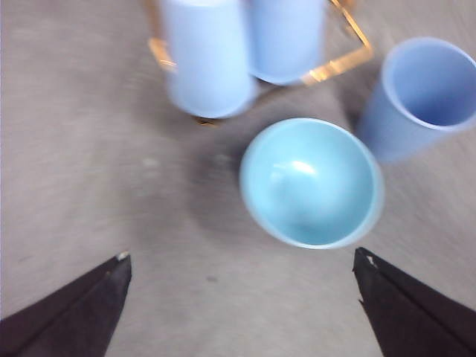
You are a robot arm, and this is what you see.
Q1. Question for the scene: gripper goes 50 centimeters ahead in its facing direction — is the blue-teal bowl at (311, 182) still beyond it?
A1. Nope.

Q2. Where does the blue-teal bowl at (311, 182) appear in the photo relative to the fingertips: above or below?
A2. Above.

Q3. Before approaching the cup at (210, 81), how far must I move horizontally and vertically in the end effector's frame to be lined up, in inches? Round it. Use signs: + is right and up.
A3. [-1, 2]

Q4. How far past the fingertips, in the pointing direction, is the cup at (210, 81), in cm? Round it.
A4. 20

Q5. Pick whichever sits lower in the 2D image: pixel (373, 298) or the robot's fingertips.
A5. Pixel (373, 298).

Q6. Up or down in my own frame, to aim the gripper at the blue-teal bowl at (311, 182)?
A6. down

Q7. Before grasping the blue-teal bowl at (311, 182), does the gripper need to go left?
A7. Nope.

